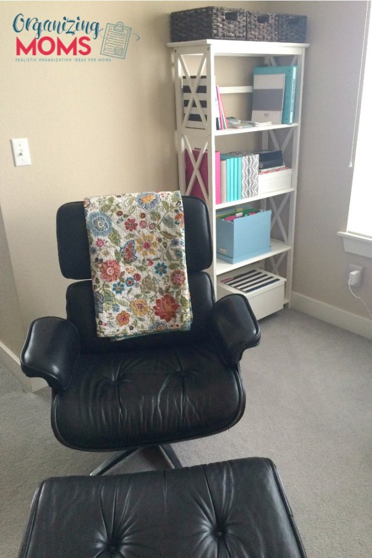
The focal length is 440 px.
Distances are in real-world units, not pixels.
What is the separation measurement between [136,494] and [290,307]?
1.96 metres

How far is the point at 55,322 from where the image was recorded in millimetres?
1586

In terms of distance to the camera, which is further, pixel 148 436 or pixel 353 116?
pixel 353 116

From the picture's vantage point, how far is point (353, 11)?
2.11m

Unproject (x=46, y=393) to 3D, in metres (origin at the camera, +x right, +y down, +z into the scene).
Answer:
(-0.69, 0.56, 2.15)

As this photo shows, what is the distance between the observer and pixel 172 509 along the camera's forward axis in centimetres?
109

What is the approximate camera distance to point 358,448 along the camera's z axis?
174 centimetres

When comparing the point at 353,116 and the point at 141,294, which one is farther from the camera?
the point at 353,116

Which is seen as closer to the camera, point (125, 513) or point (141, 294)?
point (125, 513)

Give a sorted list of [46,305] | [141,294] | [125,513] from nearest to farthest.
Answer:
[125,513]
[141,294]
[46,305]

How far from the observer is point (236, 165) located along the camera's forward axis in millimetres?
2268

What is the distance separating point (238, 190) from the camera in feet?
7.63

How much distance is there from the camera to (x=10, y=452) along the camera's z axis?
1.81 metres

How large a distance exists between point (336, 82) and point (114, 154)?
121 cm

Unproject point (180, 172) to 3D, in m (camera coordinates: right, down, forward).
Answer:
(-0.03, -0.58, 2.37)

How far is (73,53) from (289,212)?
1.50 metres

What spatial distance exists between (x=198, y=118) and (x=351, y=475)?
1.71 meters

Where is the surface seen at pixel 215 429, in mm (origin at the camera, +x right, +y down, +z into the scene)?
(96, 499, 1452)

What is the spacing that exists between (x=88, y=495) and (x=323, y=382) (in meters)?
1.37

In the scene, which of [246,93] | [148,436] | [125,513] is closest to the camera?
[125,513]

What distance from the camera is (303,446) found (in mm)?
1767

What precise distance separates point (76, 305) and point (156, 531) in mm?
928

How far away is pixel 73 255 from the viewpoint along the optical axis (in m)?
1.68
